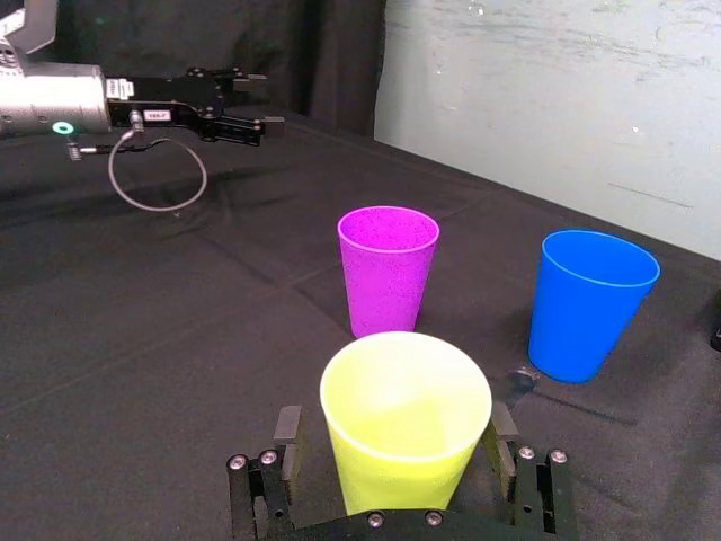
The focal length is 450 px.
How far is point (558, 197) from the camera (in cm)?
78.9
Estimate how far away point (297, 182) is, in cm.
55.5
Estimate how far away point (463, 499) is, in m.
0.215
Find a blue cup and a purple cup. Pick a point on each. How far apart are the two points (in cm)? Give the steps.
Blue cup: at (588, 302), depth ~ 24.1 cm
Purple cup: at (389, 269), depth ~ 26.0 cm
Offset in the image plane ~ 10.9 cm
Depth offset = 26.0 - 24.1 = 1.9 cm
Distance = sqrt(offset in the image plane**2 + depth offset**2) = sqrt(10.9**2 + 1.9**2) = 11.1 cm
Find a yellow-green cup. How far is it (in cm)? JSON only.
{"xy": [406, 420], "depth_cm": 20.7}
